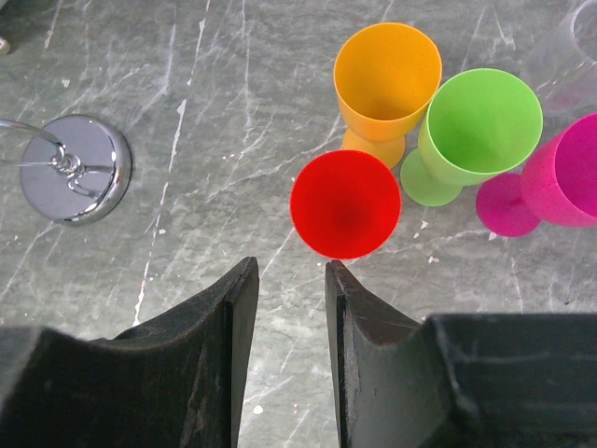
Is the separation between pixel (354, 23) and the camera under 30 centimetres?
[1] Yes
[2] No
[2]
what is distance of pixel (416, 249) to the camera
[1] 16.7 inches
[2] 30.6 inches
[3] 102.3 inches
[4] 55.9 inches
[1]
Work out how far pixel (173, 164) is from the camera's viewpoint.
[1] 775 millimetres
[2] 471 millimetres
[2]
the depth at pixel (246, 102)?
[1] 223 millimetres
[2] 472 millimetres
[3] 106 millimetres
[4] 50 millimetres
[2]
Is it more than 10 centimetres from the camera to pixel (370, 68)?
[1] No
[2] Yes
[2]
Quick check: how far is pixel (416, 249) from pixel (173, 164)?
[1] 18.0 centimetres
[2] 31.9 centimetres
[2]
